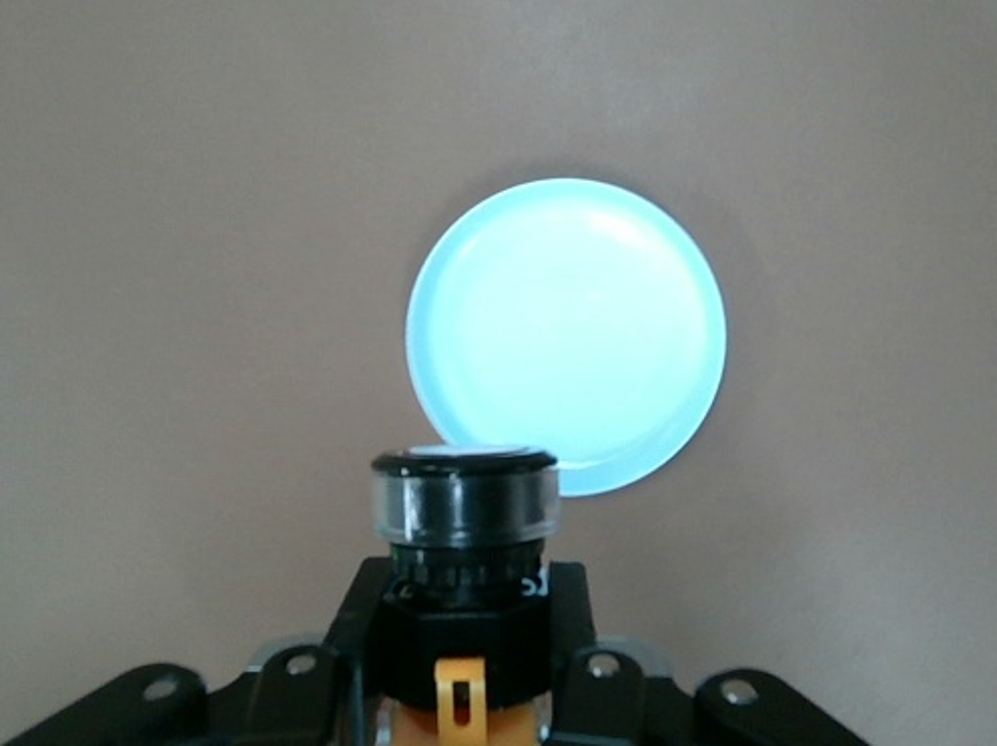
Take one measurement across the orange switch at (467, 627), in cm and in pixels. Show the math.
Physical span ~ 2.8 cm
Opposite edges: (388, 627), (546, 627)
Apparent span = 546 - 388 = 158 px
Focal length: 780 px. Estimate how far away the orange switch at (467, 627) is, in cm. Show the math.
Depth = focal length * physical span / apparent span = 780 * 2.8 / 158 = 13.8 cm
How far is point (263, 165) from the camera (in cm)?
48.7
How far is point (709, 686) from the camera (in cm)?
11.2
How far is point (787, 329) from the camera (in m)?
0.454
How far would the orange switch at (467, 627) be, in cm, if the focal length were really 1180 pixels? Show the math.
Depth = focal length * physical span / apparent span = 1180 * 2.8 / 158 = 20.9 cm
